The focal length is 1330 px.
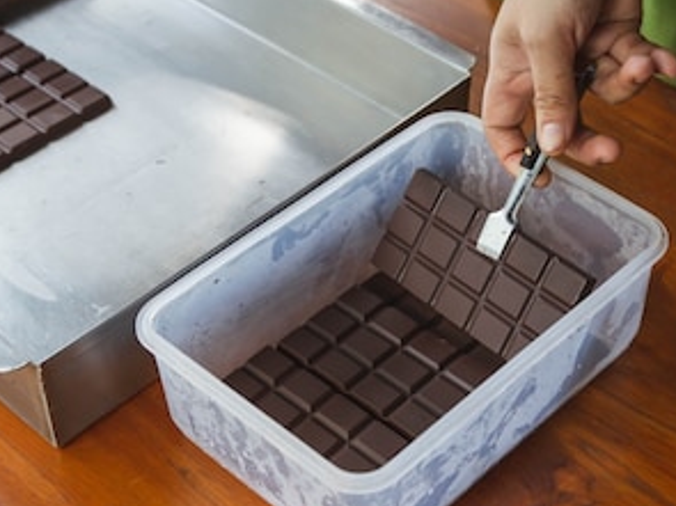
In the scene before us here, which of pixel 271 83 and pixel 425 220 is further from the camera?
pixel 271 83

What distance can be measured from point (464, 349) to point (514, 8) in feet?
0.81

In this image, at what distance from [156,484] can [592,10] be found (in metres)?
0.44

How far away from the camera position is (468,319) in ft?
2.94

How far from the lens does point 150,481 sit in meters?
0.84

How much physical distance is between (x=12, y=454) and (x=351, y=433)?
216 mm

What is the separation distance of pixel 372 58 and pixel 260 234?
0.98 feet

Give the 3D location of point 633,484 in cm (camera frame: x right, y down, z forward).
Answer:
(19, 15, 83)

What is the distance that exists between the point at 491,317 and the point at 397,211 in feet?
0.35

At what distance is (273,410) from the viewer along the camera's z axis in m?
0.83

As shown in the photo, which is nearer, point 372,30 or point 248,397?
point 248,397

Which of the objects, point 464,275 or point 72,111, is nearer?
point 464,275

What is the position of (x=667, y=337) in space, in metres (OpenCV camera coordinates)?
(0.23, 0.06, 0.92)

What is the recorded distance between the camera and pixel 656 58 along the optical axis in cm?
90

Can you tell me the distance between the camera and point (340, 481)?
2.39ft

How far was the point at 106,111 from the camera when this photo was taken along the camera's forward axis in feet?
3.66

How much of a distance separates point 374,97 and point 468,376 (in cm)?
34

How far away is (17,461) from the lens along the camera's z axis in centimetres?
85

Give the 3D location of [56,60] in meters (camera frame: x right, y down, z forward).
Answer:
(-0.24, -0.17, 1.17)

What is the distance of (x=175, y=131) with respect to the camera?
3.59ft

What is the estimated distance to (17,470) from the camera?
0.85 m
